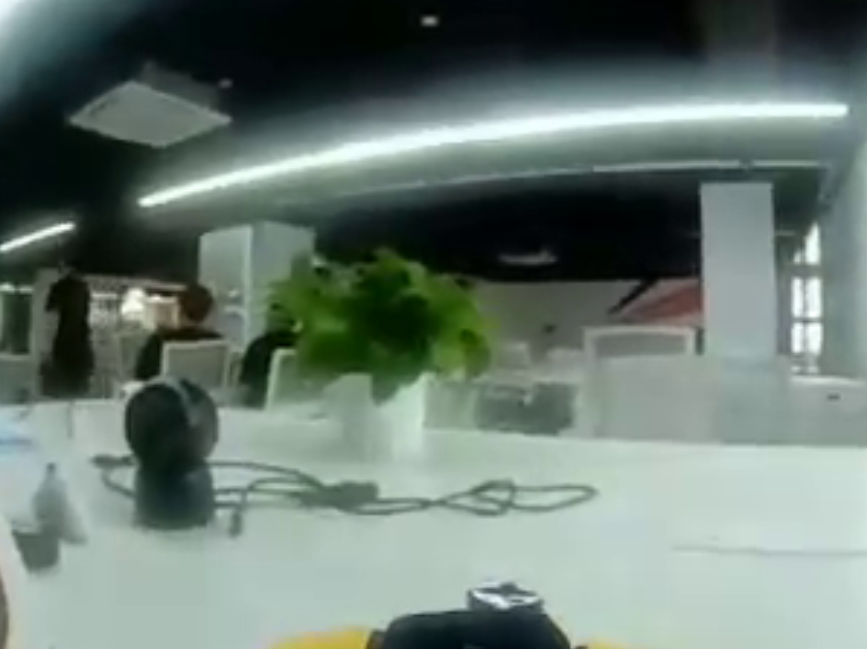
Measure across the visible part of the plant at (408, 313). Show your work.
Real size ≈ 25.6 cm
Endpoints: (299, 346), (469, 295)
Size in pixels = √((469 - 299)² + (346 - 295)²) = 177 px
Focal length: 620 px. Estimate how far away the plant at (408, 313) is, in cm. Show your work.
Distance from the camera = focal length × real size / size in pixels = 620 × 25.6 / 177 = 89.7 cm
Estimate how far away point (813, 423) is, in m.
2.318
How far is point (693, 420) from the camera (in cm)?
155.2
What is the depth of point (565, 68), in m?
3.253
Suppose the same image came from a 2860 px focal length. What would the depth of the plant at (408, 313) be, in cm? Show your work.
Distance from the camera = focal length × real size / size in pixels = 2860 × 25.6 / 177 = 413.6 cm
